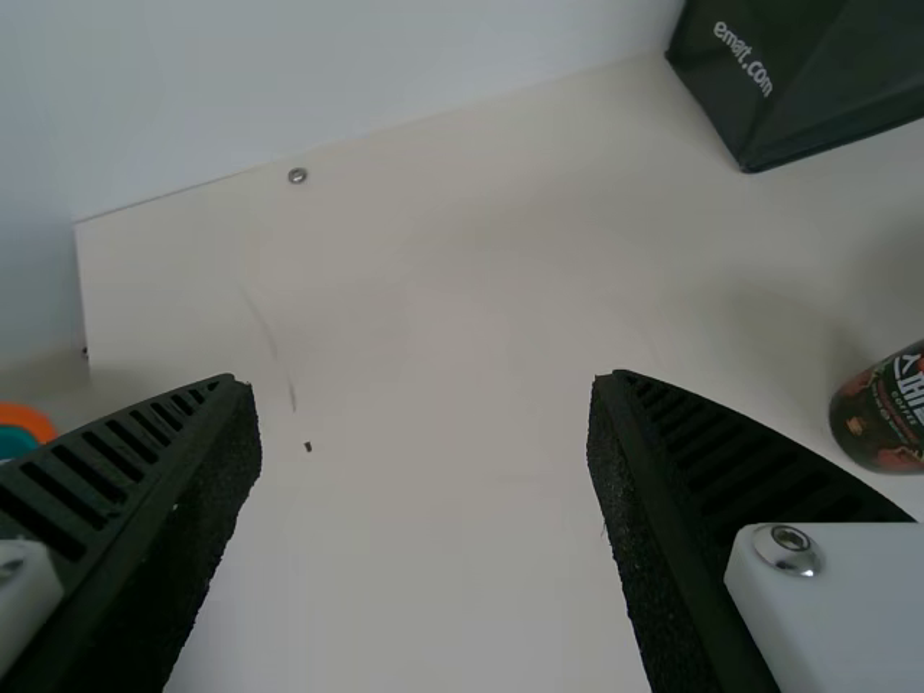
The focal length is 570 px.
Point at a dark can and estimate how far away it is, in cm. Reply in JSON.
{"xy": [877, 410], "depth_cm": 30.9}
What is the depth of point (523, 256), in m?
0.397
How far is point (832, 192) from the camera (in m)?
0.408
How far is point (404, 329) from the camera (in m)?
0.380
